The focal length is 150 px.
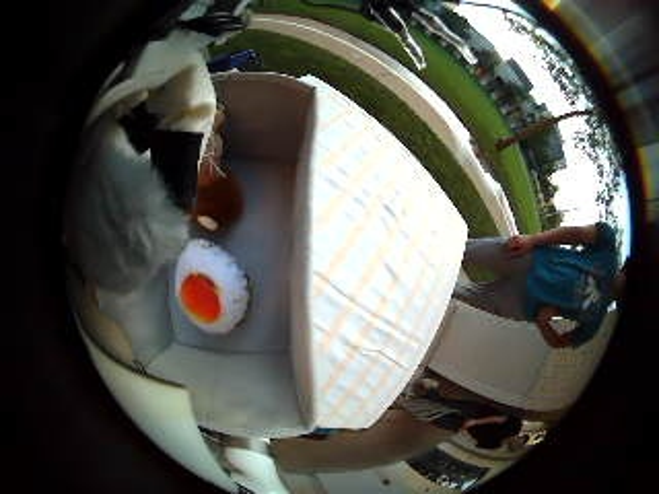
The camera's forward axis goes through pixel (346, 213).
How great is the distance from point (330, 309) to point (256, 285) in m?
0.130

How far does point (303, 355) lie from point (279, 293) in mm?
137

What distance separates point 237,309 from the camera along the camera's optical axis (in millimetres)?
156

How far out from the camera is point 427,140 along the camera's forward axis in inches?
67.18

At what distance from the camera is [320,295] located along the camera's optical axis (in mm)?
248

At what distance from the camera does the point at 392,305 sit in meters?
0.295

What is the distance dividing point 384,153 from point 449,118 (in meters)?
3.542

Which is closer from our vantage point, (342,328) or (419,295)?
(342,328)

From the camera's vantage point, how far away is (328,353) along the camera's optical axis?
0.232 m

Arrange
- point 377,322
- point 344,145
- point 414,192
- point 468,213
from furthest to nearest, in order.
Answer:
point 468,213 > point 414,192 > point 344,145 > point 377,322

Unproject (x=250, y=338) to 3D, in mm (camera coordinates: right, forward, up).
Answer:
(-145, 183, -171)

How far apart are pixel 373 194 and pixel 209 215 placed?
291mm

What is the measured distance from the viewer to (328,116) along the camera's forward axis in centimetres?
31.4

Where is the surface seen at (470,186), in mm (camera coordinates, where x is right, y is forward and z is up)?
(2019, 1956, 672)

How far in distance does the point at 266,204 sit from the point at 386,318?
0.311 metres

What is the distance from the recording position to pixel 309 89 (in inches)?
4.75

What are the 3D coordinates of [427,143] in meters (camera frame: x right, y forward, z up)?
(1.099, 1.697, 1.119)

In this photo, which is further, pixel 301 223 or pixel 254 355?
pixel 254 355

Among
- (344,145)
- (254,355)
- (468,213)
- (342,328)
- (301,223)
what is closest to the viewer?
(301,223)

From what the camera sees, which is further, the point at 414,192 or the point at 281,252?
the point at 414,192

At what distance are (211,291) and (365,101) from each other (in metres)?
2.040

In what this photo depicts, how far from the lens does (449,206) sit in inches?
16.89

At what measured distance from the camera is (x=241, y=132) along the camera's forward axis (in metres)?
0.166
